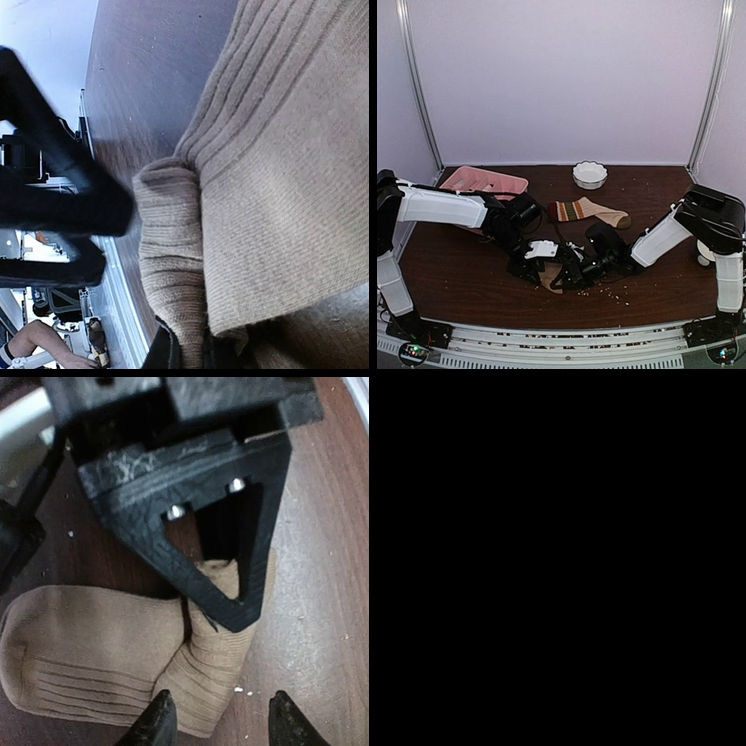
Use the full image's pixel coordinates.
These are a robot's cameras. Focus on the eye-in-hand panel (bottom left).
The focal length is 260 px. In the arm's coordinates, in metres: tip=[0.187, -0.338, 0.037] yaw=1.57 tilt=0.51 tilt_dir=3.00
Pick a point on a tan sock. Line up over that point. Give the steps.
Tan sock: pixel (82, 654)
Where the gripper would land: (218, 684)
Offset right in the image: about -0.071 m
Offset up in the image: about 0.010 m
Image right, in the arm's axes = (cos(yaw), sin(yaw)) = (cos(1.57), sin(1.57)) = (0.001, 1.000)
Image up, in the arm's axes = (-sin(yaw), cos(yaw)) = (-1.000, 0.001)
Move = offset right * image right + offset up * image up = -0.071 * (0.001, 1.000) + 0.010 * (-1.000, 0.001) = (-0.010, -0.071) m
Goal = tip + move = (0.187, -0.338) + (-0.010, -0.071) = (0.177, -0.409) m
Distance to move = sqrt((-0.010)^2 + (-0.071)^2) = 0.072 m
Lined up before moving (within 0.02 m)? 0.072 >= 0.02, so no
